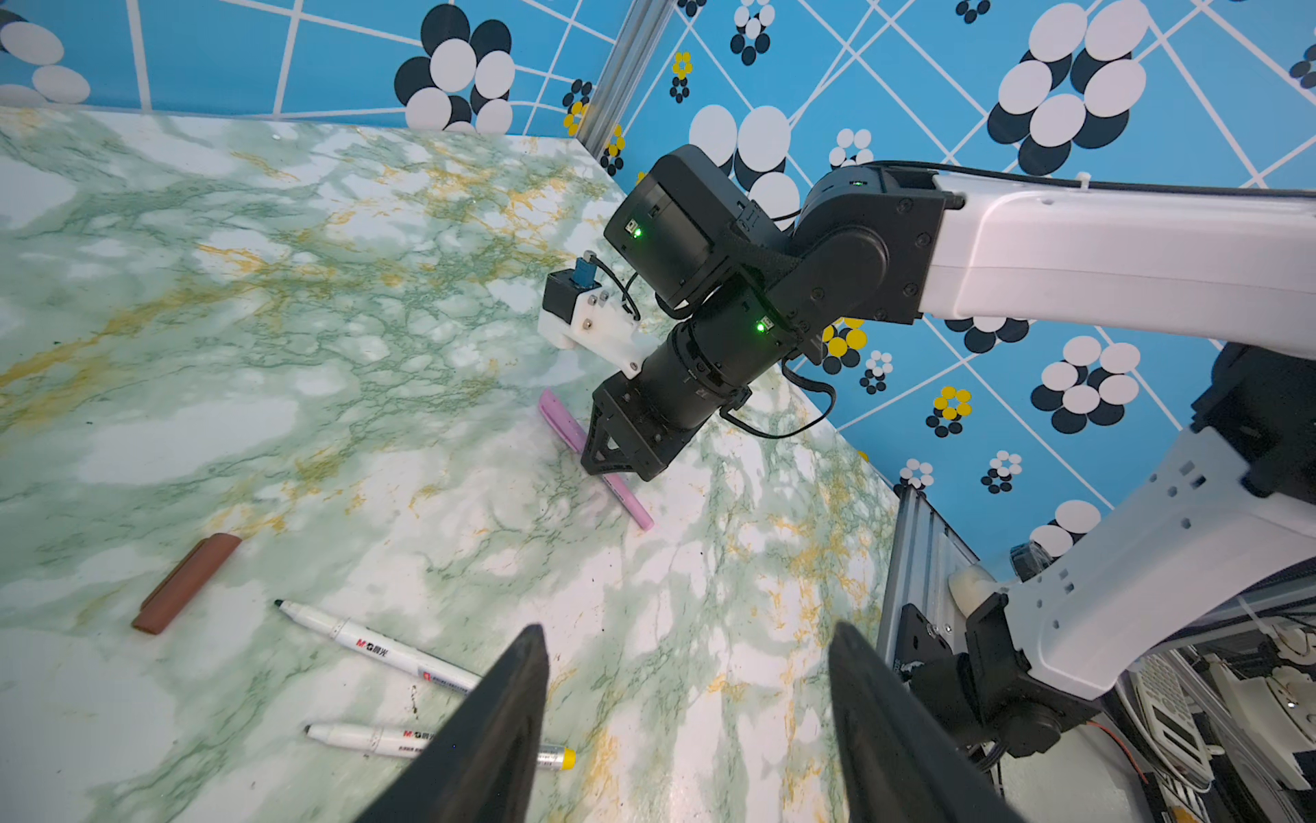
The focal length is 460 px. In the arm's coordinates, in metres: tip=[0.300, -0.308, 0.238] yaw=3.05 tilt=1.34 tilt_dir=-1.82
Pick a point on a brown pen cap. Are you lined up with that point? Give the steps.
Brown pen cap: at (208, 555)
Spot straight below the gripper: (425, 804)
Offset right in the image ≈ -0.129 m
Offset up in the image ≈ 0.074 m
Image right, in the arm's axes = (cos(yaw), sin(yaw)) = (cos(3.05), sin(3.05)) = (-0.996, 0.091)
Image up, in the arm's axes = (-sin(yaw), cos(yaw)) = (-0.091, -0.996)
Move = offset right × image right + offset up × image up = -0.129 × (-0.996, 0.091) + 0.074 × (-0.091, -0.996) = (0.122, -0.085) m
Target = tip + move = (0.300, -0.308) + (0.122, -0.085) = (0.422, -0.393) m
Length of the move = √(0.122² + (-0.085)²) = 0.149 m
Lined up (within 0.02 m)? 0.149 ≥ 0.02, so no
